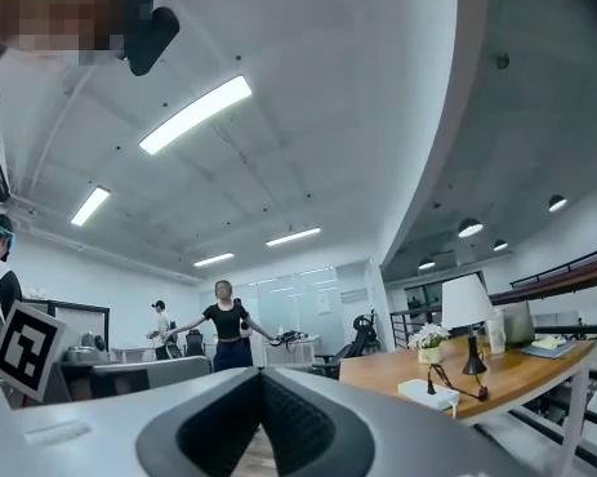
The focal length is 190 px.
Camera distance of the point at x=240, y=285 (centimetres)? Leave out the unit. 501.3
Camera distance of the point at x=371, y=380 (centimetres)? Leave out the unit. 69.6
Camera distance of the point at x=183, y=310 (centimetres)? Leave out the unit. 465.1
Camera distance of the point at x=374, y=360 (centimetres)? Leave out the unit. 104.8
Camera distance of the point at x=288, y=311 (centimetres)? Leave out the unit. 447.5
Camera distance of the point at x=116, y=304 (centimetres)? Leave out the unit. 299.6
